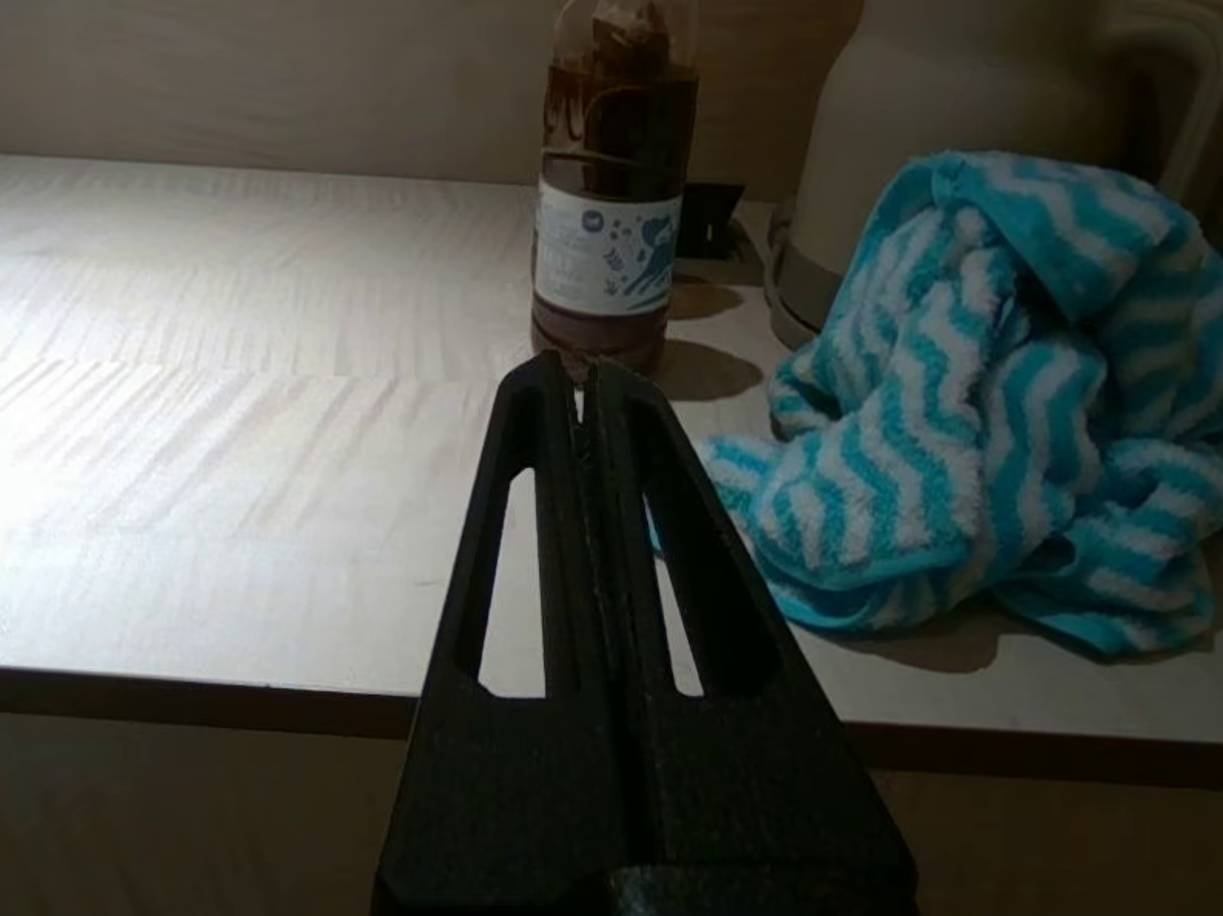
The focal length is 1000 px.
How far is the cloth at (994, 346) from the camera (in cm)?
36.2
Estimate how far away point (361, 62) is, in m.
0.713
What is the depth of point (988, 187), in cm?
35.6
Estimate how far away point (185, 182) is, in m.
0.723
